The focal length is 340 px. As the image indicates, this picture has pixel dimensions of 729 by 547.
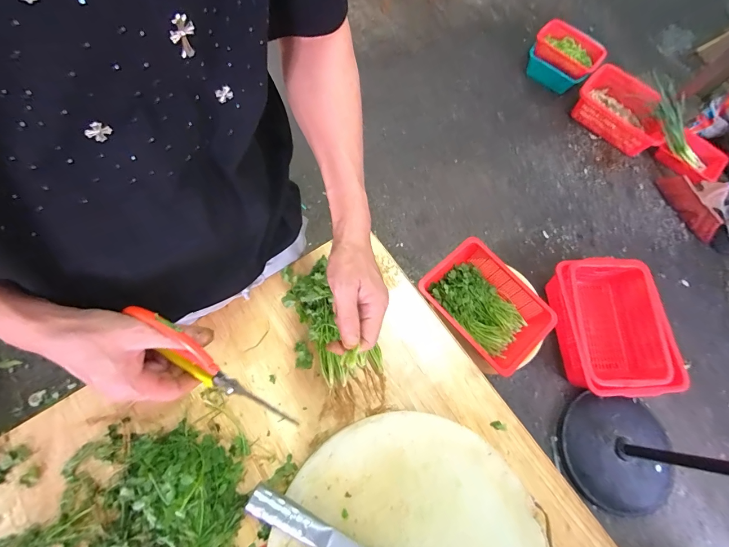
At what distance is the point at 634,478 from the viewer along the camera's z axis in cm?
115.3

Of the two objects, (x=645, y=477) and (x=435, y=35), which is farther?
(x=435, y=35)

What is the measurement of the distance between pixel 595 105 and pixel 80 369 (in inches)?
86.03

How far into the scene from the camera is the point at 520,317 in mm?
907

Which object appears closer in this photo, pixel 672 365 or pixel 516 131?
pixel 672 365

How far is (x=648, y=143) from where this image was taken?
5.644 feet

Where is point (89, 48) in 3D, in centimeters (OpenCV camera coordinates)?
(-15.2, -12.4, 18.9)

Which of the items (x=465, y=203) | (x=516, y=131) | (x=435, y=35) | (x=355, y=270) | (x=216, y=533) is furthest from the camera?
(x=435, y=35)

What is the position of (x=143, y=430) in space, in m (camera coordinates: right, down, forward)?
(-0.320, 0.228, 0.497)

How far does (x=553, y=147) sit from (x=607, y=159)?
27.5cm

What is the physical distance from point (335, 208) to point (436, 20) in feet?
7.367

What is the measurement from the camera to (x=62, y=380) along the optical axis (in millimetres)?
1190

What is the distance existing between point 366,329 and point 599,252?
60.61 inches

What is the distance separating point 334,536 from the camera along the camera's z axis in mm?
430

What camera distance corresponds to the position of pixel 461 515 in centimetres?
46.1

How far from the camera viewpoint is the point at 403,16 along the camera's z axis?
207.1 cm

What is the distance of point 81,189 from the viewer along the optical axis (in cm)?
25.7

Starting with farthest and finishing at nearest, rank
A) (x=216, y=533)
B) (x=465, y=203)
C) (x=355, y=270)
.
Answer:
(x=465, y=203) > (x=216, y=533) > (x=355, y=270)

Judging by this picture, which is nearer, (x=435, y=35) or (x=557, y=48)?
(x=557, y=48)

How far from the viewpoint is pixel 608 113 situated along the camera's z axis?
5.614ft

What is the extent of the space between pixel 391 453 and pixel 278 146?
0.438 meters

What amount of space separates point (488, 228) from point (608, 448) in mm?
942

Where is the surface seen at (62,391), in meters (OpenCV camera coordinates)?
(-1.034, 0.402, 1.172)
